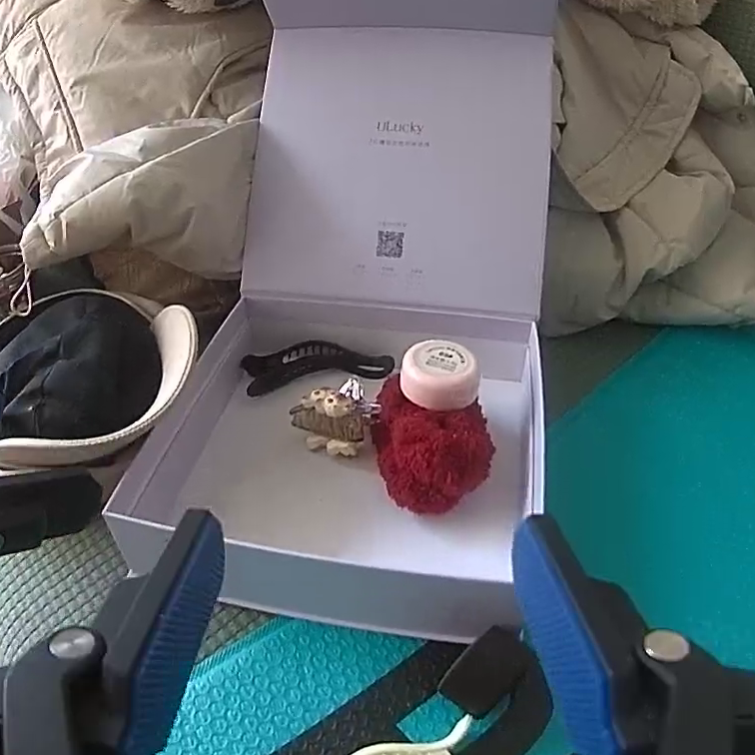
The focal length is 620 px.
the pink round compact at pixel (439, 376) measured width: 4.9cm.
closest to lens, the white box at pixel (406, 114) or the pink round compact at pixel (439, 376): The pink round compact.
